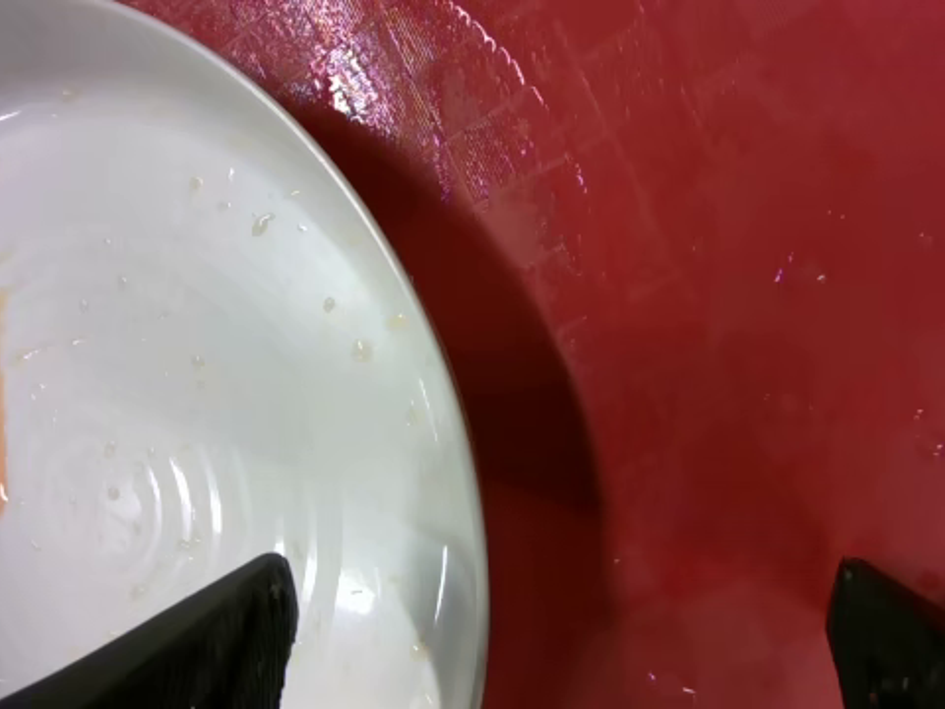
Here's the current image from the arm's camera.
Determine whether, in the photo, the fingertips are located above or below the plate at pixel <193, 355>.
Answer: below
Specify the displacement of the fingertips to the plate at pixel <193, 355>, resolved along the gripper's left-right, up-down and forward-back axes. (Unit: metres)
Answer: left: 0.067 meters / up: 0.023 meters / forward: 0.033 meters
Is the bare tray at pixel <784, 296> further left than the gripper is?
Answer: no
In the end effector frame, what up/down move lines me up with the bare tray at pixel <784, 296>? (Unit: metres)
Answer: up: 0.038 meters
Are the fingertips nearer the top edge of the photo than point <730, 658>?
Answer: yes
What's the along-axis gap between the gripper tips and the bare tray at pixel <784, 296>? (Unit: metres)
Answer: approximately 0.021 meters
